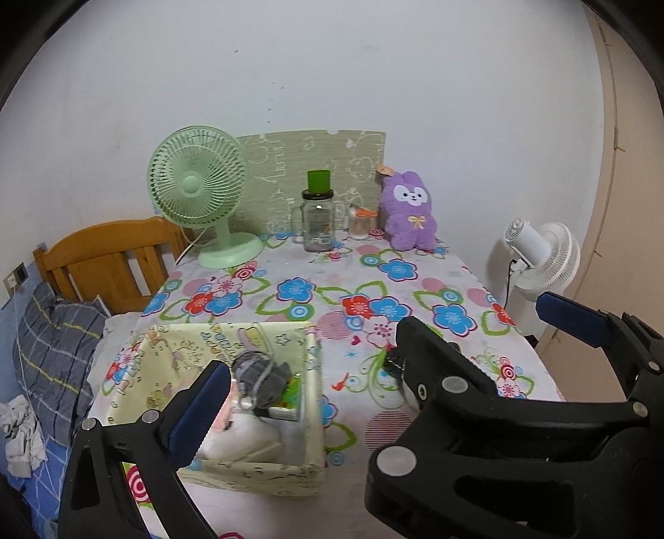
Q: What's the depth to pixel 428,367?
A. 8 cm
B. 1 cm
C. 4 cm
D. 2 cm
A: A. 8 cm
Q: which one closer to camera, pixel 316,470 or pixel 506,175?
A. pixel 506,175
B. pixel 316,470
A: B. pixel 316,470
Q: Let me know the depth of pixel 432,376.
A. 7 cm
B. 4 cm
A: A. 7 cm
